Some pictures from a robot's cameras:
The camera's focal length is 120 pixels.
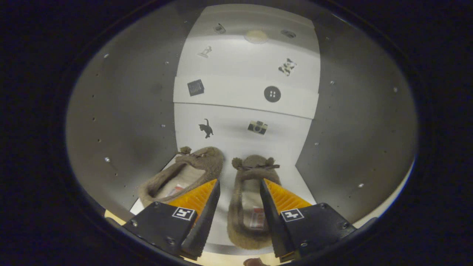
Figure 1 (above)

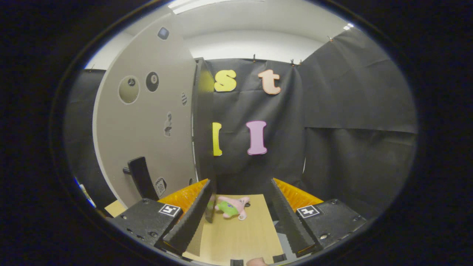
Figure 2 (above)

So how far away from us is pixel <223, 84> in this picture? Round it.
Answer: 92 centimeters
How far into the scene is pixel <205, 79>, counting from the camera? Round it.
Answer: 48 centimeters
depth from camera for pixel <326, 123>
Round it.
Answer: 66 centimeters
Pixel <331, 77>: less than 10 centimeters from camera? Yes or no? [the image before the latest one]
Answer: no
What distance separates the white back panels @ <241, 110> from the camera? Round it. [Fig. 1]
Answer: 26 centimeters
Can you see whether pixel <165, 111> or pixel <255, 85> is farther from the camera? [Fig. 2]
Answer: pixel <255, 85>
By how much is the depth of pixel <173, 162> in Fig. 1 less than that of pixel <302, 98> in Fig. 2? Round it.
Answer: 64 centimeters
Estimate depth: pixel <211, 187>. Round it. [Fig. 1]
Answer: 13 centimeters
